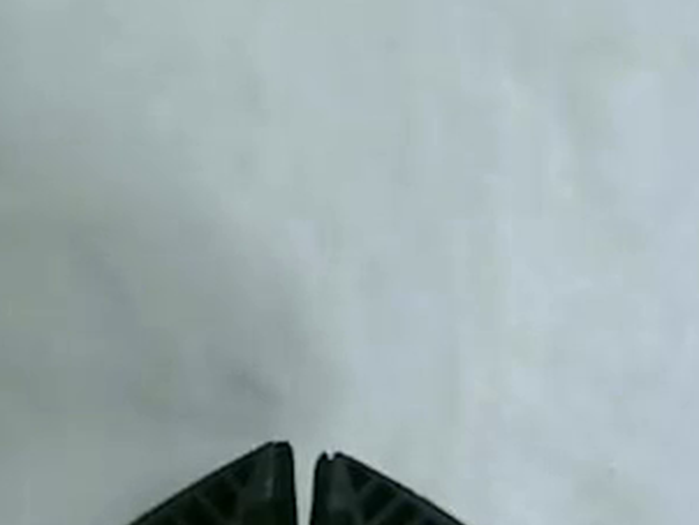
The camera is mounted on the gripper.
the surface at column 156, row 246 range from camera (m) ... 0.142
the surface at column 443, row 158 depth estimate (m) ... 0.144
Euclidean distance the surface at column 156, row 246 to the surface at column 443, row 158 (m) ... 0.041
the surface at column 255, row 33 distance from lens (m) ... 0.138
3D dist the surface at column 427, row 324 to the surface at column 167, row 70 (m) ... 0.050
3D distance between the surface at column 10, row 507 and the surface at column 450, row 468 (m) ... 0.065
